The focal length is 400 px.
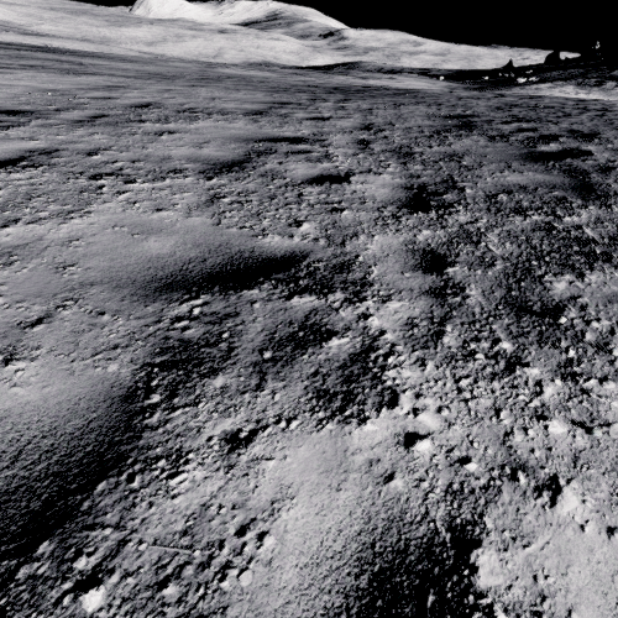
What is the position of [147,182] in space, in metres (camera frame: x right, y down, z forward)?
(-1.56, -1.21, 3.78)

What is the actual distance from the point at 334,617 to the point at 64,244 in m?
2.62

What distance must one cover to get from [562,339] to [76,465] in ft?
8.15

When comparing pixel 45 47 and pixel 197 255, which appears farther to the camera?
pixel 45 47

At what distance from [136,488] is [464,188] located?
4.57 m

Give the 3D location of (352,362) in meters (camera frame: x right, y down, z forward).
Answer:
(0.21, 0.27, 1.93)

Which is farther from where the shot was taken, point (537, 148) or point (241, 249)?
point (537, 148)

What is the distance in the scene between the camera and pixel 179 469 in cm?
134

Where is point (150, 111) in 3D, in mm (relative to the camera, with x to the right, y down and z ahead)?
(-2760, -3386, 6874)

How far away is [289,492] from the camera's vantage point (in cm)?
133

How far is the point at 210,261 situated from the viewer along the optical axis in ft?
8.58

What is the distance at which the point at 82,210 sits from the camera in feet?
10.1

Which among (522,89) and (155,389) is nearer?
(155,389)

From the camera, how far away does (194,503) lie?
1.25 metres

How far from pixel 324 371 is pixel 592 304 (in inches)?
76.5

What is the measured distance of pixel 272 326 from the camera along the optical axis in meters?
2.09

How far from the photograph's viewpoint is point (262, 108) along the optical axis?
8462 mm

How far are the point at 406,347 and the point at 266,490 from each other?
108 cm

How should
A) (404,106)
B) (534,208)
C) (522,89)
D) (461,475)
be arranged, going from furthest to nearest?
(522,89) → (404,106) → (534,208) → (461,475)

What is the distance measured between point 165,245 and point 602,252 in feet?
11.2

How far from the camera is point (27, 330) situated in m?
1.83

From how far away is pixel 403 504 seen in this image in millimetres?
1359

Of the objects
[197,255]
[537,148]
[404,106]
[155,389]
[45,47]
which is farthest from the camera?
[45,47]
